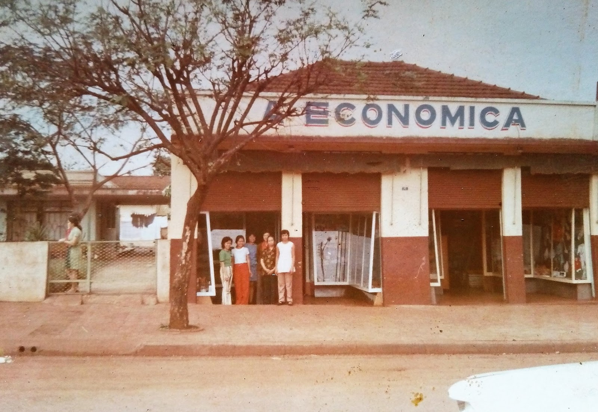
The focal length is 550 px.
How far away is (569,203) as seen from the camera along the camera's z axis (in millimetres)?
13898

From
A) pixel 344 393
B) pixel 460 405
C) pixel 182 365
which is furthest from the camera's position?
pixel 182 365

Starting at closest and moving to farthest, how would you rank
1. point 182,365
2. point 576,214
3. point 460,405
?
point 460,405
point 182,365
point 576,214

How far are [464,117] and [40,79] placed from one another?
30.3 ft

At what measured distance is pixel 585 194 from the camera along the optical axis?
14.0m

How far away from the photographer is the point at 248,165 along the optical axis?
12.3 m

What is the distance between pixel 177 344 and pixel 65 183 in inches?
392

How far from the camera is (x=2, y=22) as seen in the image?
32.1 ft

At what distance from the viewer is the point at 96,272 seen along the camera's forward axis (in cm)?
1209

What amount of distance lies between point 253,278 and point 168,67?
5.70 m

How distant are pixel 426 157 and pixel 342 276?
3.73 metres

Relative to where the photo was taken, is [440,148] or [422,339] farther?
[440,148]

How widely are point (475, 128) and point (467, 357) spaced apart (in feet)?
21.7

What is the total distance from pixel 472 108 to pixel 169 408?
10465mm

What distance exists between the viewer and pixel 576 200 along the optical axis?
13.9m

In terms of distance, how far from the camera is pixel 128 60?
29.9 ft

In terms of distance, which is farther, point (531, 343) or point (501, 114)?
point (501, 114)

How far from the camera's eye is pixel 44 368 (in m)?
7.40

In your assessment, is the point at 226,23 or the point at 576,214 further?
the point at 576,214

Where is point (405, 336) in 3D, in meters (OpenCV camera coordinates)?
(1.79, 2.20, 9.32)

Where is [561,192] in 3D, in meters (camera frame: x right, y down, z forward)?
(6.57, -0.33, 13.84)

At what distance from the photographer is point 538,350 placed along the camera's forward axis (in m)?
8.91

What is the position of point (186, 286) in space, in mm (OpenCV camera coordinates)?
(-1922, 1373, 9422)
